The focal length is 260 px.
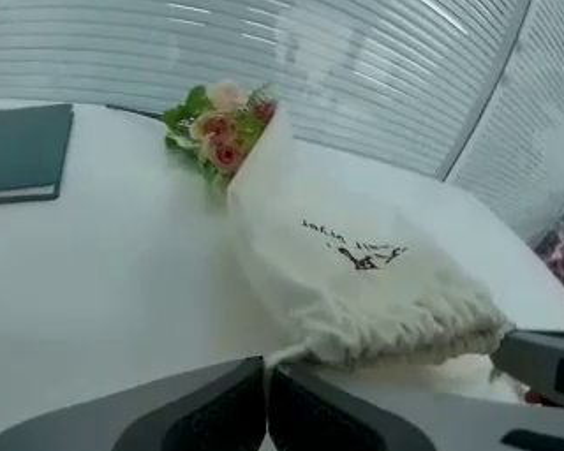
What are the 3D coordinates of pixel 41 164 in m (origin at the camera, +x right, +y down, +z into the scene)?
(-0.215, -0.056, 0.181)

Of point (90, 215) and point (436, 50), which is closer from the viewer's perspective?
point (90, 215)

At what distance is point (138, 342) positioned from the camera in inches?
4.90

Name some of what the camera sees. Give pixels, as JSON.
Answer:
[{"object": "thin cream drawstring", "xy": [274, 358]}]

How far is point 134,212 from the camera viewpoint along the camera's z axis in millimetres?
200

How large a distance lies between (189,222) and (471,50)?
0.69m

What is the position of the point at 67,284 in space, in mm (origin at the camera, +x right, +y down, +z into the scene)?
(-130, 37, 131)

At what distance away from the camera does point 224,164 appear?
10.50 inches

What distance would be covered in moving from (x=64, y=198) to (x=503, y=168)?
1.08 metres

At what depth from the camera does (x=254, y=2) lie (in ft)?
1.12

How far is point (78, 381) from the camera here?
0.316 ft

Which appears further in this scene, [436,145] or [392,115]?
[436,145]

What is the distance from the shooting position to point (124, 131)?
11.93 inches

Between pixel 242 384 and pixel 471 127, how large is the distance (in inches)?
31.45

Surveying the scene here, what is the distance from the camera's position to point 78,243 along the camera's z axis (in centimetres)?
15.6

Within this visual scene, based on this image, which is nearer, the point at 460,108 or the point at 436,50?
the point at 436,50

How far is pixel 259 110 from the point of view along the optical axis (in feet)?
0.87

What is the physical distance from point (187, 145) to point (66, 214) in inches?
5.19
